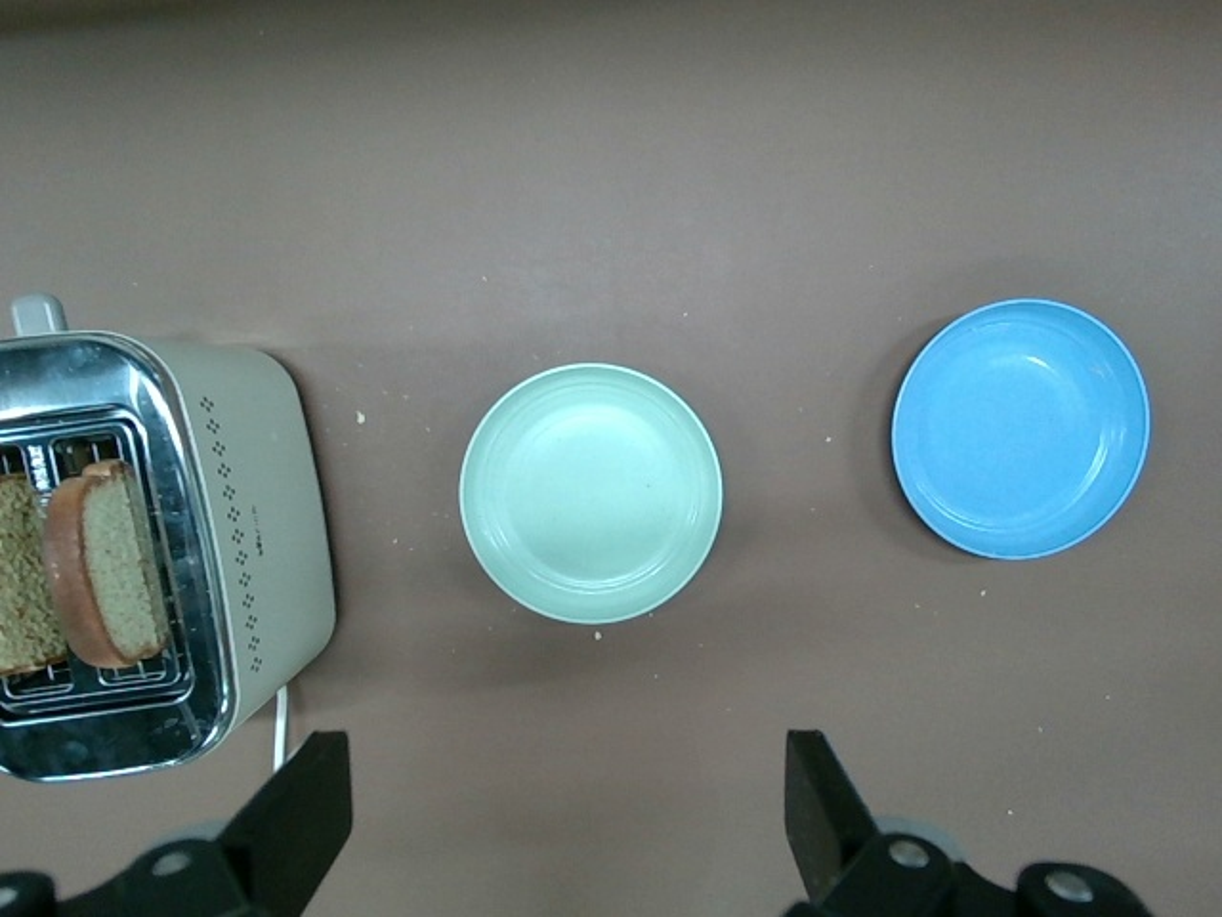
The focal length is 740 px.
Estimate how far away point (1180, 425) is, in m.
0.58
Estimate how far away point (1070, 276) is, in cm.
57.0
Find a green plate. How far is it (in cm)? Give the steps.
Location: (592, 472)
Opposite edges: (590, 363), (590, 623)
Apparent span = 623 - 363 = 260 px
Physical span ~ 20.0 cm
Distance = focal length * physical span / apparent span = 740 * 20.0 / 260 = 56.9 cm
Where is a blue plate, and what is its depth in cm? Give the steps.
Location: (1020, 430)
Opposite edges: (1020, 300), (1020, 558)
Apparent span = 558 - 300 = 258 px
Physical span ~ 19.8 cm
Distance = focal length * physical span / apparent span = 740 * 19.8 / 258 = 56.8 cm
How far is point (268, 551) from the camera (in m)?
0.47
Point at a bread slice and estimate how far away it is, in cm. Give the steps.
Location: (100, 558)
Opposite edges: (82, 473), (122, 666)
Apparent span = sqrt((122 - 82)**2 + (666 - 473)**2) = 197 px
Physical span ~ 10.2 cm
Distance = focal length * physical span / apparent span = 740 * 10.2 / 197 = 38.3 cm
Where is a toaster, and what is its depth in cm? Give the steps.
Location: (205, 419)
Opposite edges: (168, 341), (168, 767)
Apparent span = 767 - 341 = 426 px
Physical span ~ 24.5 cm
Distance = focal length * physical span / apparent span = 740 * 24.5 / 426 = 42.6 cm
